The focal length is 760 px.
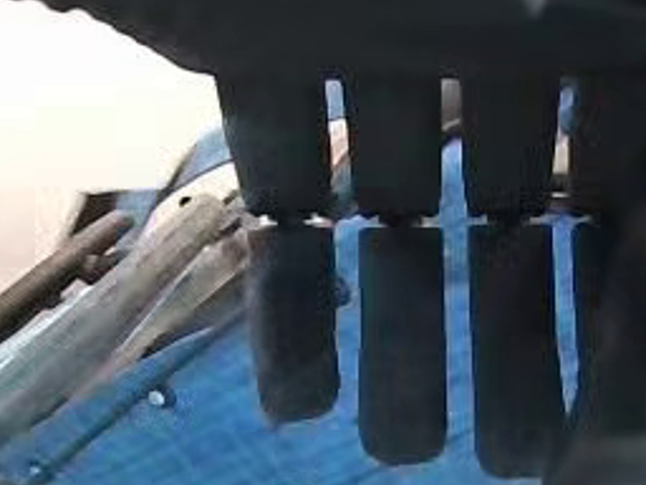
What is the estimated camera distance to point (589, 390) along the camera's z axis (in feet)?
0.224

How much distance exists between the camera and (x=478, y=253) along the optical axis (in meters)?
0.116

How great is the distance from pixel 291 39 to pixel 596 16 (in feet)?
0.095

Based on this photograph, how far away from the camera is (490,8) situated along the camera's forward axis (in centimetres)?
6.8

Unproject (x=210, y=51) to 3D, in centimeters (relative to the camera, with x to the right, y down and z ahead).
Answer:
(-1.1, -1.9, 8.3)

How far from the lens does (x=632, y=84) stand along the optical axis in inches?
3.43

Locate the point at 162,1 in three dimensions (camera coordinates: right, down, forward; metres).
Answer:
(-0.013, -0.020, 0.074)

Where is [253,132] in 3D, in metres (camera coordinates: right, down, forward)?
(-0.009, -0.015, 0.113)

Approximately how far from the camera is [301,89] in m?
0.107

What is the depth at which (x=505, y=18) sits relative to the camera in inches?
2.73

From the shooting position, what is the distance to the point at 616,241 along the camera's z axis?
8.8cm

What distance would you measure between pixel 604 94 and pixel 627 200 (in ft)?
0.043

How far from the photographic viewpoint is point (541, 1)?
6.7 cm

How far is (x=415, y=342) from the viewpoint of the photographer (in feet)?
0.398
